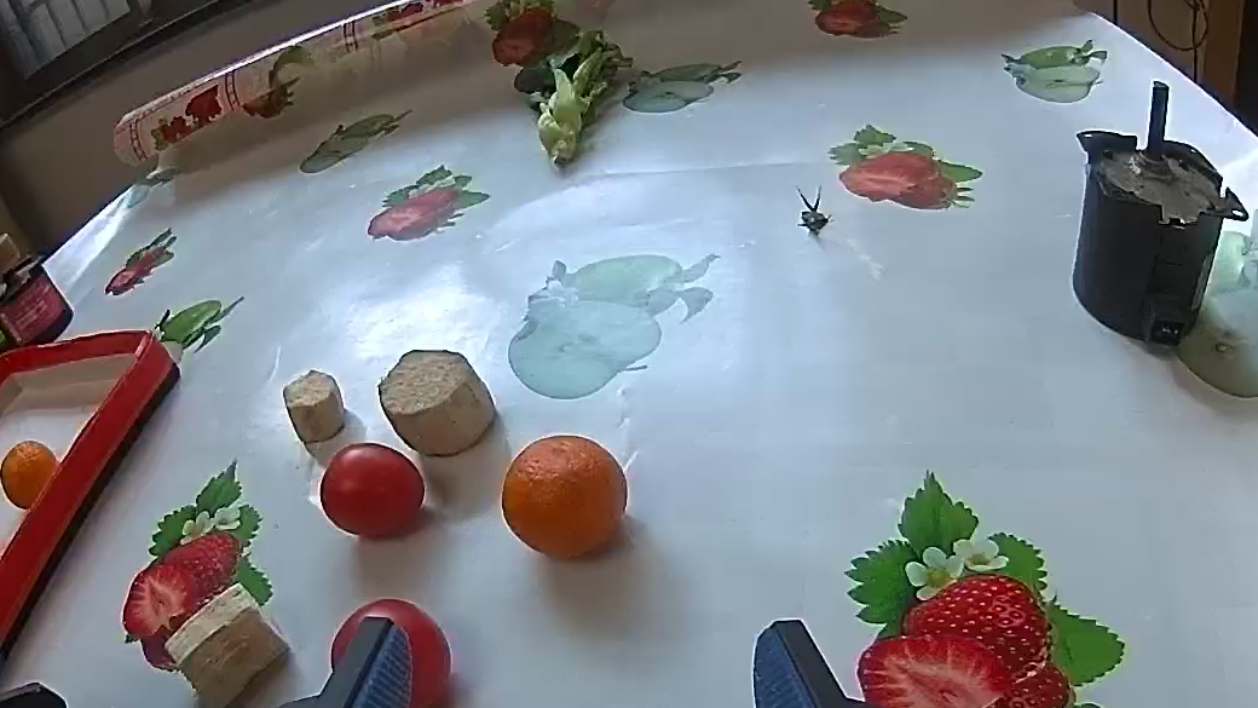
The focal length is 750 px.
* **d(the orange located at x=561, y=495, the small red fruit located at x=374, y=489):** 66 millimetres
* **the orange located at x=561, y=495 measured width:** 35 millimetres
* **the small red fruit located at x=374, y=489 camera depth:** 233 millimetres
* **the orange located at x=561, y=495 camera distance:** 207 millimetres
